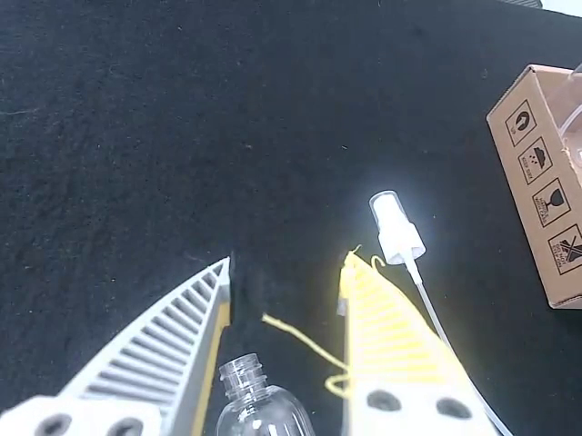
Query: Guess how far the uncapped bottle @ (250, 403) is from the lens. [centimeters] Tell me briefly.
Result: The depth is 18.0cm.
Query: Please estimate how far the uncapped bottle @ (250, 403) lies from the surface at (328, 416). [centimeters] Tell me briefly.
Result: ~4.6cm
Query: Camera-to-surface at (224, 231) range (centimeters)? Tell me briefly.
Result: That's 24.3cm.
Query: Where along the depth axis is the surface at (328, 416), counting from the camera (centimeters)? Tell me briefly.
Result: Roughly 20.3cm from the viewpoint.
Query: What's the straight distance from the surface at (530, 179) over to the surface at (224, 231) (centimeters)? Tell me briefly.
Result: Roughly 20.5cm in a straight line.
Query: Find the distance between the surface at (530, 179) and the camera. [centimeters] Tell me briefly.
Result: 27.6cm, roughly.
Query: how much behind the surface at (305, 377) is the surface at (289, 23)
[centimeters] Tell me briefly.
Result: My estimate is 13.6cm.
